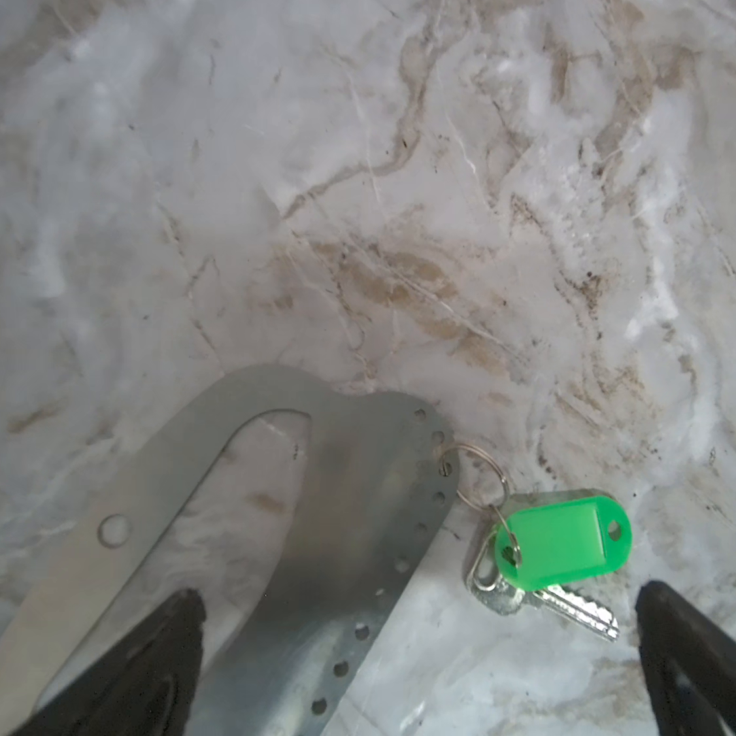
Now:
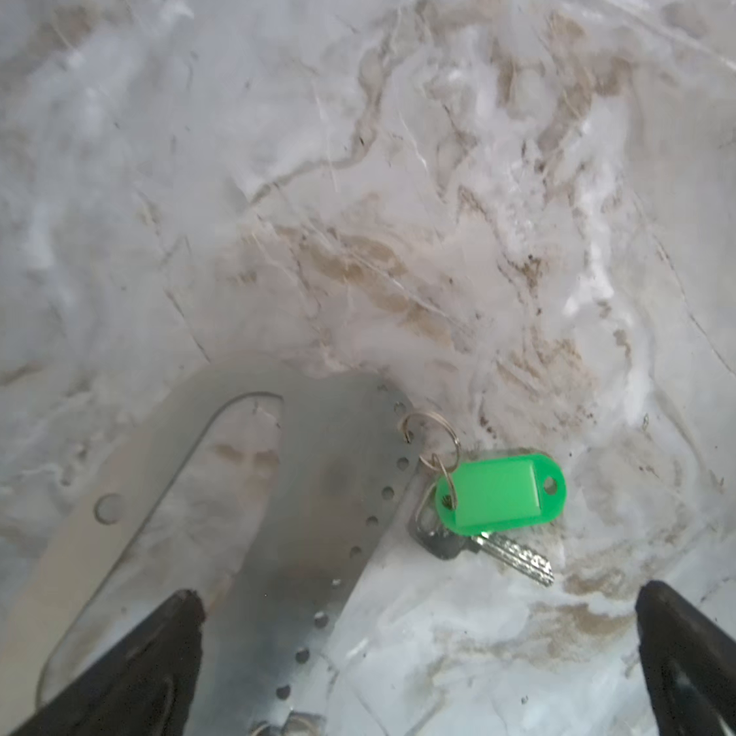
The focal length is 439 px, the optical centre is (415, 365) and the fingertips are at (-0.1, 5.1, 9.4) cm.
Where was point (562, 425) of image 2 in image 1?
[625, 462]
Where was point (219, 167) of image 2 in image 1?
[247, 175]
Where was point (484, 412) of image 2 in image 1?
[543, 450]
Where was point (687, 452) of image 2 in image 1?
out of view
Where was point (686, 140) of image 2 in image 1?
out of view
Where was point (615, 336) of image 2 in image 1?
[680, 361]
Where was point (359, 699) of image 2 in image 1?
out of view
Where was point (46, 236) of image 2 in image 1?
[55, 258]
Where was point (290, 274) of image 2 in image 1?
[329, 298]
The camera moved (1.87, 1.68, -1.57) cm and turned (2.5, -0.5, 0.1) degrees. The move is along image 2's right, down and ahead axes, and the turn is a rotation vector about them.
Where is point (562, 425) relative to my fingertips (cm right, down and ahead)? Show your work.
In image 1: (625, 462)
Lens distortion: small
Without the rotation = (625, 462) rotated by (-2.5, 0.5, -0.1) degrees = (632, 482)
Parallax in x = 632 - 562 = 70 px
Pixels from centre = 632 - 415 = 217 px
Depth = (focal length × move right - pixels from centre × move ahead) / parallax = (439 × 1.87 - 217 × (-1.57)) / 70 = (820.93 - (-340.69)) / 70 = 1161.62 / 70 = 16.6 cm
Right of the camera ≈ 5.6 cm
Down from the camera ≈ 2.1 cm
Offset = (right, down, depth) - fingertips = (5.6, 2.1, 16.6) - (-0.1, 5.1, 9.4) = (5.7, -3.0, 7.2) cm
Would closing now pinch that exact spot? no
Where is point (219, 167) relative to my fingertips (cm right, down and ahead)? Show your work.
In image 1: (247, 175)
Lens distortion: small
Without the rotation = (247, 175) rotated by (-2.5, 0.5, -0.1) degrees = (254, 198)
Parallax in x = 254 - 219 = 35 px
Pixels from centre = 254 - 415 = -161 px
Depth = (focal length × move right - pixels from centre × move ahead) / parallax = (439 × 1.87 - (-161) × (-1.57)) / 35 = (820.93 - 252.77) / 35 = 568.16 / 35 = 16.2 cm
Right of the camera ≈ -7.2 cm
Down from the camera ≈ -6.9 cm
Offset = (right, down, depth) - fingertips = (-7.2, -6.9, 16.2) - (-0.1, 5.1, 9.4) = (-7.1, -12.0, 6.8) cm
Would closing now pinch that exact spot? no
